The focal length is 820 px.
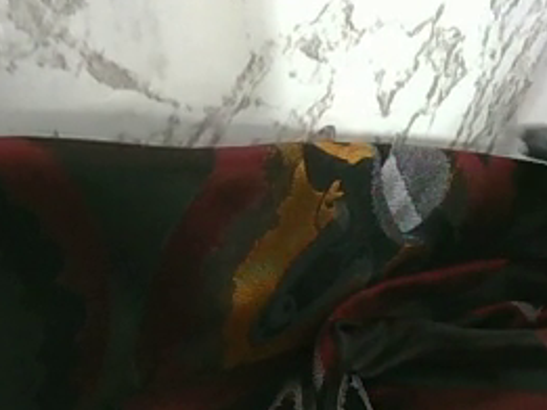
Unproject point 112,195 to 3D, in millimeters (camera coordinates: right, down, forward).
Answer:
(-19, -1, 101)

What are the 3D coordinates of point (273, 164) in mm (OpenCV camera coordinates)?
(0, -6, 117)

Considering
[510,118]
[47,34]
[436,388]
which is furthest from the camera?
[510,118]

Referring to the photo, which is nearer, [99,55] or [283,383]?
[99,55]

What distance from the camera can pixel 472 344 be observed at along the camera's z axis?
0.136 metres

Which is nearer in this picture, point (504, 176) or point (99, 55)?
point (99, 55)

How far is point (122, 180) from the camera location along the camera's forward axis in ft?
0.333

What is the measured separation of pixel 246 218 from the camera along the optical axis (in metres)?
0.116

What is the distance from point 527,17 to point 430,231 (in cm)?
4.1

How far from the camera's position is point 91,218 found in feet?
0.330

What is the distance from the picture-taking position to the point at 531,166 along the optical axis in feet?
0.503

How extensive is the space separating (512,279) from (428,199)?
23 millimetres

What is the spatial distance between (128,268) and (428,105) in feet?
0.197

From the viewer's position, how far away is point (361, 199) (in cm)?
13.1

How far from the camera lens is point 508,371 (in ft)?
0.439

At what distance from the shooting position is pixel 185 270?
11.2 cm

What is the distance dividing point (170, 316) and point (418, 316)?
4.8cm

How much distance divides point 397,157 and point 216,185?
0.037 metres

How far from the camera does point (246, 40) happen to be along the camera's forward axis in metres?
0.108

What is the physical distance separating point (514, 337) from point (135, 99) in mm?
74

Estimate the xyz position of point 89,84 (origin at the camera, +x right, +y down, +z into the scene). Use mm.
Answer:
(-21, -13, 96)

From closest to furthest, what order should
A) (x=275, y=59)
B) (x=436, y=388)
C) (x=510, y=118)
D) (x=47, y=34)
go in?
(x=47, y=34), (x=275, y=59), (x=436, y=388), (x=510, y=118)

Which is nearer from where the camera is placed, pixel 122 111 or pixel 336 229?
pixel 122 111
